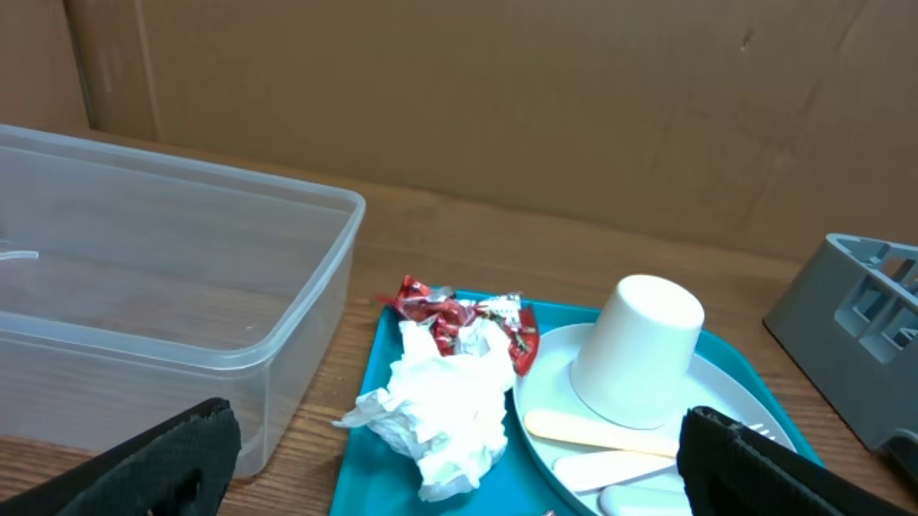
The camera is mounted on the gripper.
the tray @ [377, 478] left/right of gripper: left
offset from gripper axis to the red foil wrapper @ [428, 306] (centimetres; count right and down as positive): [-2.3, 11.0]
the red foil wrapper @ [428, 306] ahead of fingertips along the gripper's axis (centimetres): 22.4
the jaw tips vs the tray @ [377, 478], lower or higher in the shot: higher
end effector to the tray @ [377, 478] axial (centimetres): 10.6
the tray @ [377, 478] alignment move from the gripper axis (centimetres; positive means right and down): [-4.5, 14.9]
